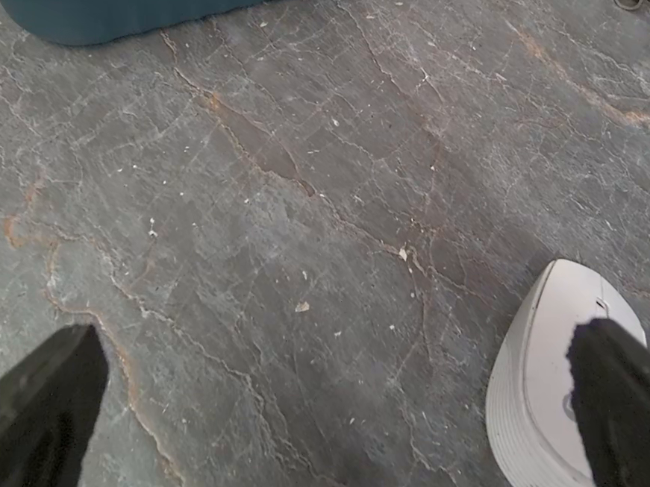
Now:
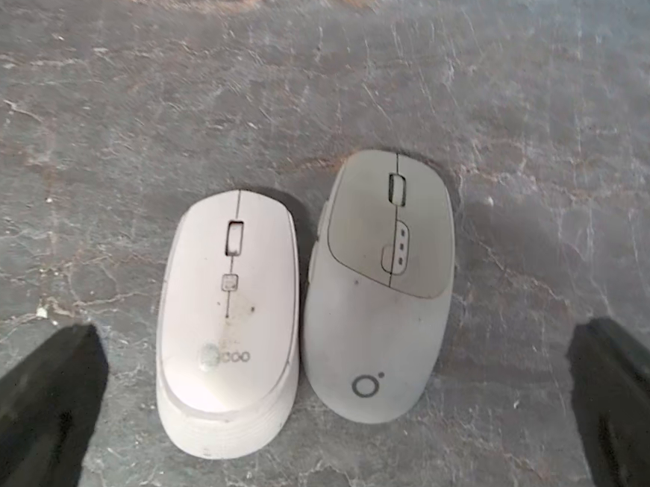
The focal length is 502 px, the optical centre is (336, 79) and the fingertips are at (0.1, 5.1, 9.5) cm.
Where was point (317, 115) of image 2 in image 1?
out of view
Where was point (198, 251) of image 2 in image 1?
[570, 308]
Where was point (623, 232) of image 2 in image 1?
out of view
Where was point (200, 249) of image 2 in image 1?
[572, 307]
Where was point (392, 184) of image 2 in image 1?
out of view
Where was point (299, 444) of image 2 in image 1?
out of view
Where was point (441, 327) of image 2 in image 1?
out of view
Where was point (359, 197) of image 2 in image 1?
out of view
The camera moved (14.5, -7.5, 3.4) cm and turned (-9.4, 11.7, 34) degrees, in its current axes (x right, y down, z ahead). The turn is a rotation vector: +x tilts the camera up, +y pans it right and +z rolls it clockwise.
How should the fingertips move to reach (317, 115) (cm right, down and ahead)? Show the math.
In image 1: out of view, so can't triangulate
Depth by eye ≈ 28.3 cm
Right of the camera = (x - centre x) × depth / focal length = (317 - 336) × 28.3 / 502 = -1.1 cm
Down from the camera = (y - centre y) × depth / focal length = (115 - 79) × 28.3 / 502 = 2.0 cm
Offset = (right, down, depth) - fingertips = (-1.1, 2.0, 28.3) - (0.1, 5.1, 9.5) = (-1.2, -3.1, 18.8) cm
Between the fingers? no
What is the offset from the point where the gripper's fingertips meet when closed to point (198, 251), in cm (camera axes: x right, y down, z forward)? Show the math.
In image 1: (570, 308)
Lens distortion: small
Without the rotation = (570, 308) rotated by (9.4, -11.7, -34) degrees = (507, 85)
Disparity in x = 507 - 198 = 309 px
Pixels from centre = 507 - 336 = 171 px
Depth = (focal length × move right - pixels from centre × move ahead) / disparity = (502 × 14.5 - 171 × 3.4) / 309 = (7279 - 581.4) / 309 = 6697.6 / 309 = 21.7 cm
Right of the camera ≈ -6.0 cm
Down from the camera ≈ 7.0 cm
Offset = (right, down, depth) - fingertips = (-6.0, 7.0, 21.7) - (0.1, 5.1, 9.5) = (-6.1, 1.9, 12.2) cm
Between the fingers? no
